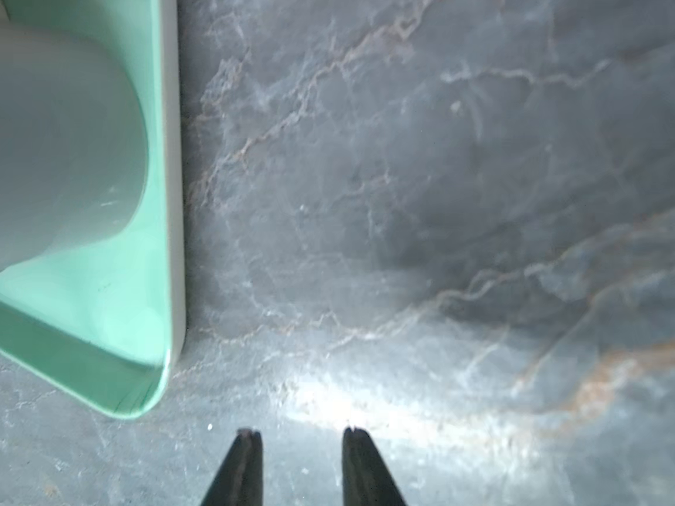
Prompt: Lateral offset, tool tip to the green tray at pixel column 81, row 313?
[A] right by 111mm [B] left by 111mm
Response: B

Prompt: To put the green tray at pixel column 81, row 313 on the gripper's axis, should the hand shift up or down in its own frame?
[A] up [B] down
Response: B

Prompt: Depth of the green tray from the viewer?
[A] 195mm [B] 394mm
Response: A

